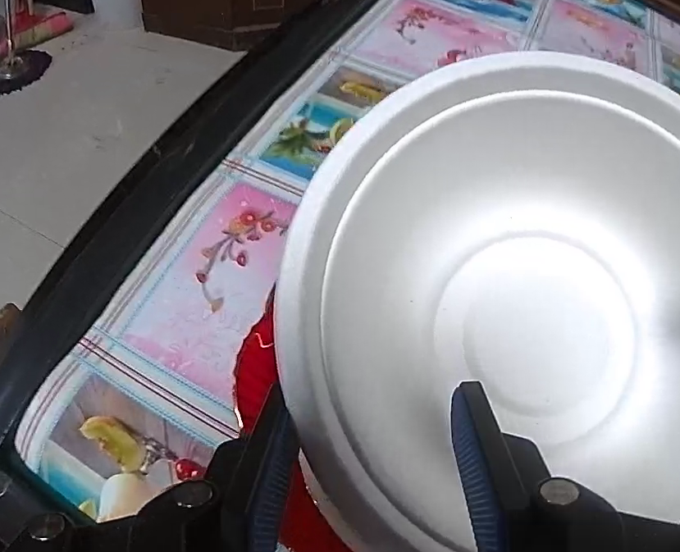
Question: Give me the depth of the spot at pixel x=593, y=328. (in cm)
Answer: 15.0 cm

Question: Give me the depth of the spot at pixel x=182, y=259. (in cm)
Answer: 28.8 cm

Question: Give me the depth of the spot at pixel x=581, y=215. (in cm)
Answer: 15.1 cm

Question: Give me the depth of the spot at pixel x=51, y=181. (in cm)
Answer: 127.3 cm

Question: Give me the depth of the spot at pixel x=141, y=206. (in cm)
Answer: 30.5 cm

